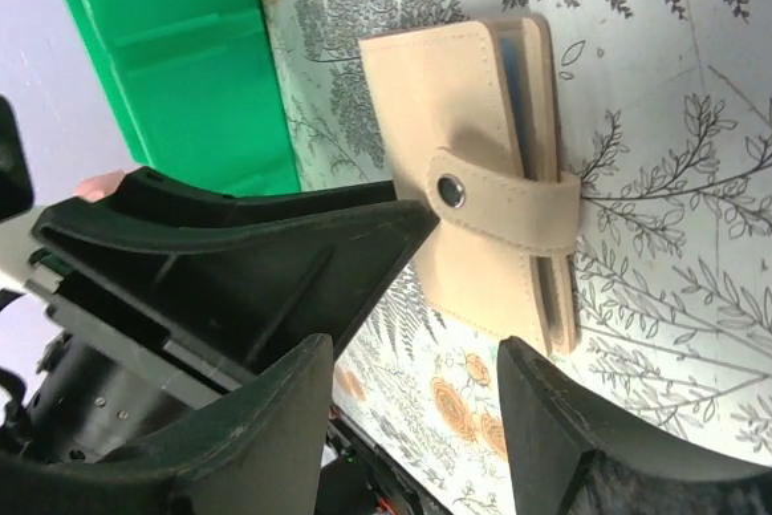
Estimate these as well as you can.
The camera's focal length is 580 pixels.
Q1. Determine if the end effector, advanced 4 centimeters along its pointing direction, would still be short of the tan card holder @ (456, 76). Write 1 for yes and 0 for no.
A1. 1

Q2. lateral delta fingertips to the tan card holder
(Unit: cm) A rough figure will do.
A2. right 1

